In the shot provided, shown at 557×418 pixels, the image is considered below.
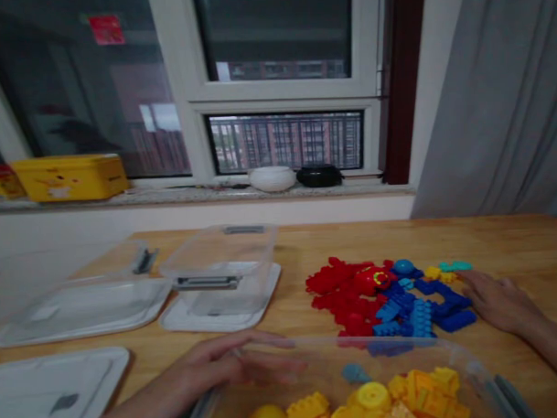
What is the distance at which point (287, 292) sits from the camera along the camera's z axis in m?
0.549

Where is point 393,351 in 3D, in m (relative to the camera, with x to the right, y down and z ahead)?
(0.154, 0.254, 0.377)

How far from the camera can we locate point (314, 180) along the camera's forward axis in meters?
0.873

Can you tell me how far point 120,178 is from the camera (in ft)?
3.172

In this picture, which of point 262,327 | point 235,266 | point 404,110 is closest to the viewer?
point 262,327

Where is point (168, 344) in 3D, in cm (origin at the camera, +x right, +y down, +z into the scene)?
(-15.4, 25.7, 44.9)

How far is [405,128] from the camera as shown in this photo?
772 millimetres

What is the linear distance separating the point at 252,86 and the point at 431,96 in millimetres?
498

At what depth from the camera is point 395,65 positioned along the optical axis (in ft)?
2.361

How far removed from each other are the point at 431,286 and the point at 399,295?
0.084 metres

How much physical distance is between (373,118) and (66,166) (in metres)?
0.881

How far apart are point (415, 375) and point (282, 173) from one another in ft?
2.305

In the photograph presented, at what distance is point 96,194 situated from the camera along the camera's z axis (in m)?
0.889

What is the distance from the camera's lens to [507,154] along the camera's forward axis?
0.732m

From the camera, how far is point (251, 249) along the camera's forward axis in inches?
27.26

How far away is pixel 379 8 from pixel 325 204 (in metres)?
0.716

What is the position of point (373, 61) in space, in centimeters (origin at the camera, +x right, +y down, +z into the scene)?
(27.0, -55.4, 79.0)

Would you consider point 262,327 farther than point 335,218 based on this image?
No

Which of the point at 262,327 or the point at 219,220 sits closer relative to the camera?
the point at 262,327

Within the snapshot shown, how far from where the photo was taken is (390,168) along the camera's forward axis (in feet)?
2.701

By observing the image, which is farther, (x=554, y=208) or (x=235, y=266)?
(x=554, y=208)

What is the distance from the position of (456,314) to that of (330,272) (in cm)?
23.9

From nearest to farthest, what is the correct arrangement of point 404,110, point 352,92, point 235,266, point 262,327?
point 262,327
point 235,266
point 404,110
point 352,92
